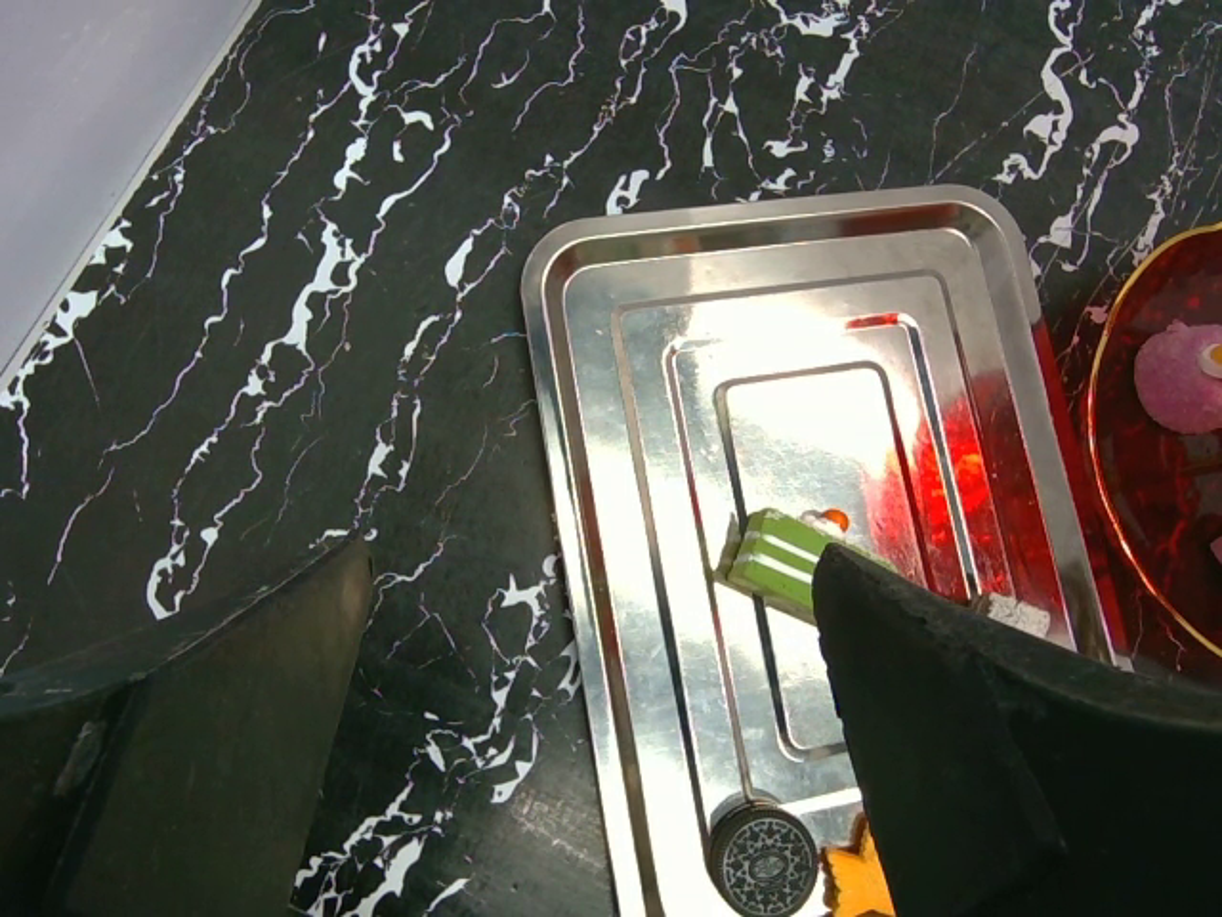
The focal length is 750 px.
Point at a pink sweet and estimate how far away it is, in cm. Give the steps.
Location: (1177, 392)
Endpoints: (1178, 321), (1178, 430)
Span in the image = 430 − 321 = 109 px
Actual span ≈ 5.5 cm
Distance = focal length × actual span ÷ span in the image = 750 × 5.5 ÷ 109 = 37.8 cm
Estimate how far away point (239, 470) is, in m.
0.329
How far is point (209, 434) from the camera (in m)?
0.331
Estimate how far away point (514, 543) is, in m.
0.337
